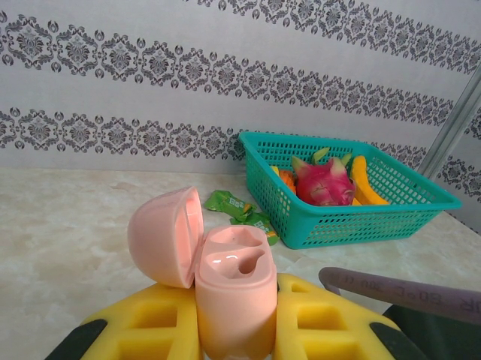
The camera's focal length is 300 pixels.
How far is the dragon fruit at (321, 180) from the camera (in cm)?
50.9
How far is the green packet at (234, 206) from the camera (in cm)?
52.7
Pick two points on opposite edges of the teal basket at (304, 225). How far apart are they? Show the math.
Real size ≈ 36.7 cm
Opposite edges: (248, 188), (460, 205)
Apparent size = √((460 − 248)² + (205 − 188)²) = 213 px
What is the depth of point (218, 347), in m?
0.07
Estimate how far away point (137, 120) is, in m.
0.52
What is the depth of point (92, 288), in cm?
33.4
